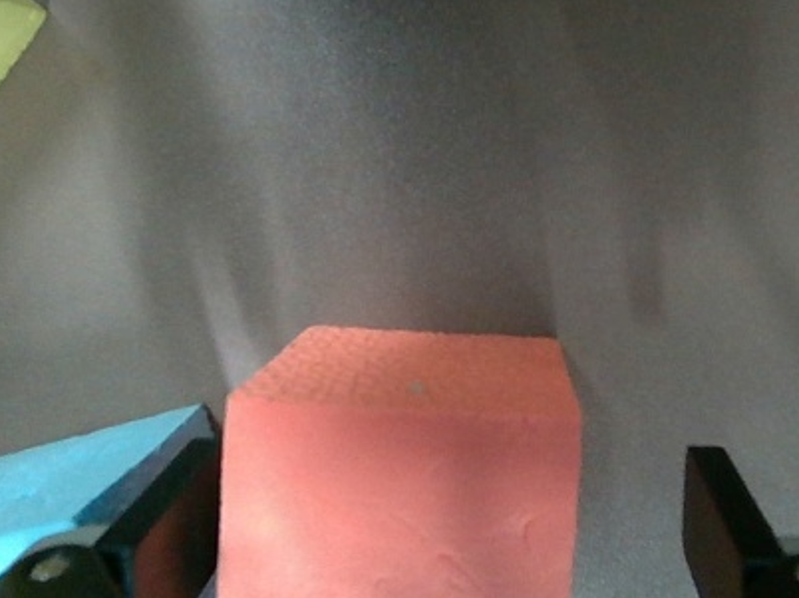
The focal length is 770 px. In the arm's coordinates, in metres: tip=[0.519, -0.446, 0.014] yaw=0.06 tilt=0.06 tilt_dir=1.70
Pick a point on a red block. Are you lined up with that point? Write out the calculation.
Red block: at (402, 495)
Going straight down, the gripper lands at: (458, 486)
Offset right in the picture ≈ -0.006 m
Offset up in the picture ≈ 0.013 m
Picture right, in the arm's axes = (cos(yaw), sin(yaw)) = (cos(0.06), sin(0.06)) = (0.998, 0.060)
Picture up, in the arm's axes = (-sin(yaw), cos(yaw)) = (-0.060, 0.998)
Move = offset right × picture right + offset up × picture up = -0.006 × (0.998, 0.060) + 0.013 × (-0.060, 0.998) = (-0.007, 0.013) m
New position = tip + move = (0.519, -0.446) + (-0.007, 0.013) = (0.512, -0.433) m
Length of the move = √((-0.007)² + 0.013²) = 0.015 m
Lined up (within 0.02 m)? 0.015 < 0.02, so yes
